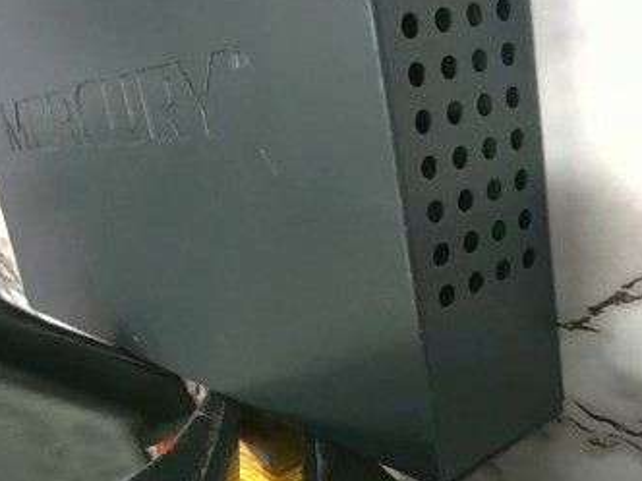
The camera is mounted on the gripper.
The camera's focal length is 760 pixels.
How far is pixel (x=474, y=325) from pixel (x=316, y=346) (cm)? Leave out the unit.

2.4

farther from camera: pixel (x=271, y=385) or pixel (x=474, y=325)?

pixel (x=271, y=385)

depth of pixel (x=285, y=89)
Measure in cm. Leave out the unit.

9.3

How far into the scene is pixel (x=333, y=406), counting from the camera (cm)? Leave out the unit.

10.6

depth of pixel (x=316, y=346)
Measure in cm. Leave out the unit.

10.5

